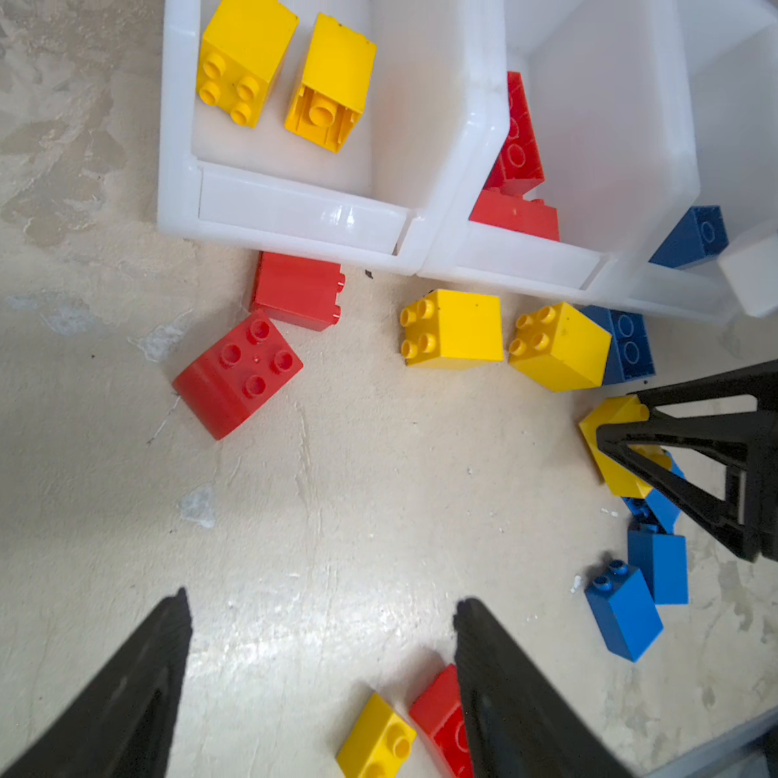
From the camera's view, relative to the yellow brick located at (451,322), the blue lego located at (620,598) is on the right.
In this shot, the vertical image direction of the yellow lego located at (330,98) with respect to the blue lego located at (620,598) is up.
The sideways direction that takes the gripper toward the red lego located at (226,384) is left.
